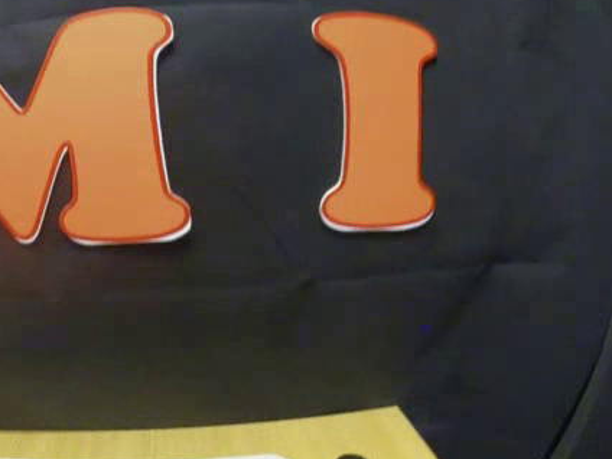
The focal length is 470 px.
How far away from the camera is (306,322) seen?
2.069 feet

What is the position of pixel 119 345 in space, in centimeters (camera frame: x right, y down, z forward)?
(-24.2, 17.5, 56.4)

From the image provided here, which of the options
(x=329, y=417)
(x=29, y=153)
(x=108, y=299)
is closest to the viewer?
(x=29, y=153)

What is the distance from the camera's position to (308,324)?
2.077 feet

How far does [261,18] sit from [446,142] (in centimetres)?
28.3

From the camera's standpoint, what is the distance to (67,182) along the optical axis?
457mm

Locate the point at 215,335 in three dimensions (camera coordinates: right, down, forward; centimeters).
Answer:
(-11.7, 15.9, 59.9)

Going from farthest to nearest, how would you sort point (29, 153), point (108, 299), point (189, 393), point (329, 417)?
point (329, 417), point (189, 393), point (108, 299), point (29, 153)

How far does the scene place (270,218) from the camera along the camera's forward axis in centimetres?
54.7

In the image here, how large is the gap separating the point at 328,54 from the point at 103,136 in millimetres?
278

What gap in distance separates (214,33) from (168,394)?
55.4cm

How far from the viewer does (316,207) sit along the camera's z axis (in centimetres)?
55.9

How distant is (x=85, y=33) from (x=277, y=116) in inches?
8.97

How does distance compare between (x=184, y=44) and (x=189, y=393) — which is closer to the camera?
(x=184, y=44)

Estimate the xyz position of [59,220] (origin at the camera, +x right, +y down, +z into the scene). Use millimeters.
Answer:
(-269, -17, 469)

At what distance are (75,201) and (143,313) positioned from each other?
0.187m

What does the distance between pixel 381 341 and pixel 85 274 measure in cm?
44.0

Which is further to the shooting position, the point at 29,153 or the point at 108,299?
the point at 108,299

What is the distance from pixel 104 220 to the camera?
483 mm

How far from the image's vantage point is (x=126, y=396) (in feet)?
1.998

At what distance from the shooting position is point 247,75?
49.0 centimetres

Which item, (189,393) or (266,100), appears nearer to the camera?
(266,100)

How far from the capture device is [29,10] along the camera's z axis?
0.407m
